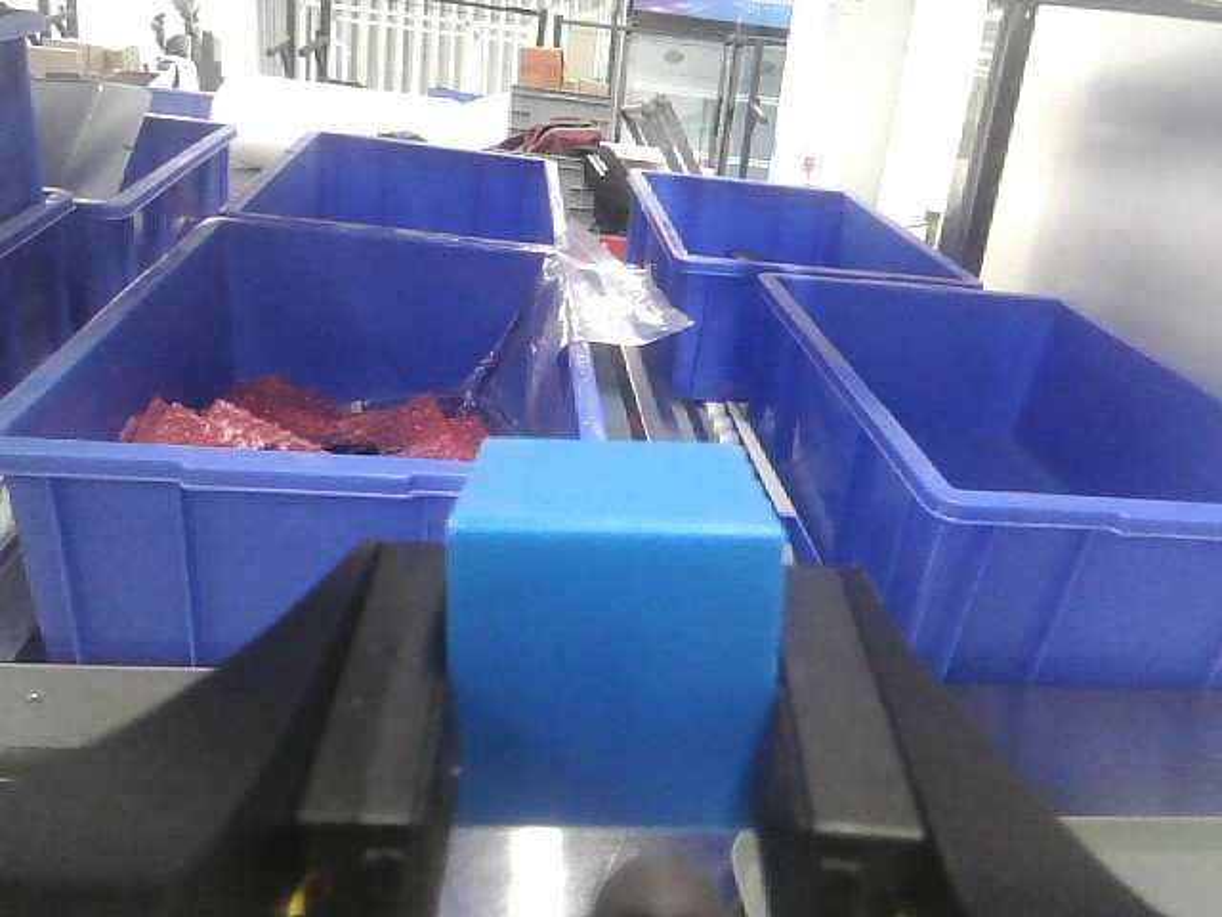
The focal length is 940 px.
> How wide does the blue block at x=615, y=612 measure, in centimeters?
Around 3.3cm.
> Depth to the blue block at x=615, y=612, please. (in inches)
Around 3.6in.
